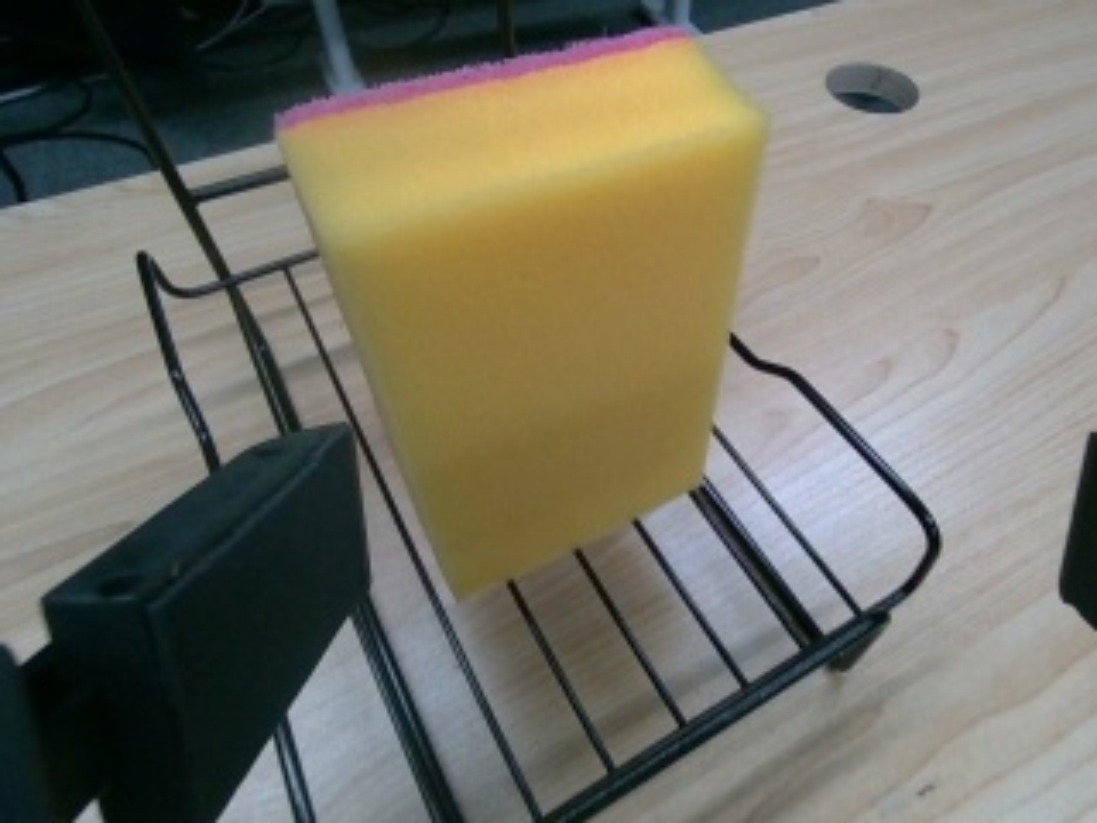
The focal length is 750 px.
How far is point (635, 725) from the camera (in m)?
0.196
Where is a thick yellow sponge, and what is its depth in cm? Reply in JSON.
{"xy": [522, 190], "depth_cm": 10.3}
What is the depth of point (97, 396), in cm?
25.0
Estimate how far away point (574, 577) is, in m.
0.220
